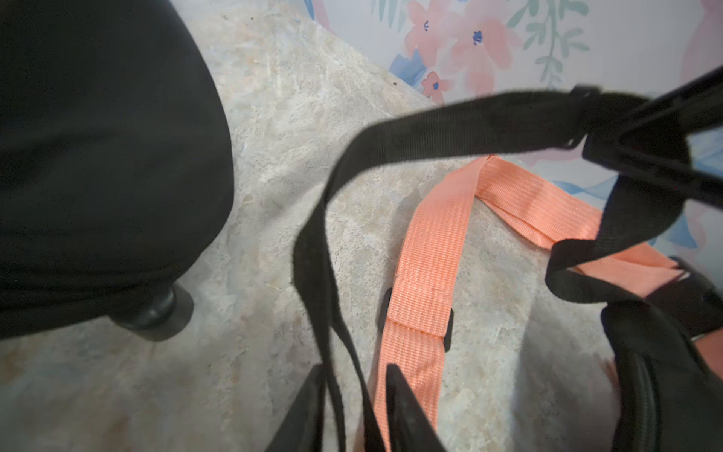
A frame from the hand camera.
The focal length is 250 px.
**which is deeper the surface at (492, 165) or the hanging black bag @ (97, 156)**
I'd go with the surface at (492, 165).

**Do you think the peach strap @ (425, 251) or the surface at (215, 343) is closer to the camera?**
The surface at (215, 343) is nearer the lens.

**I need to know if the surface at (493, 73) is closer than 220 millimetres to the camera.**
No

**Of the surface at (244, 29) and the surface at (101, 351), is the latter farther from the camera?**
No

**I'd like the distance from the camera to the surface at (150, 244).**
It's about 119 millimetres away.

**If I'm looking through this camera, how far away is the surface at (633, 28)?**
The surface at (633, 28) sits about 226 millimetres away.

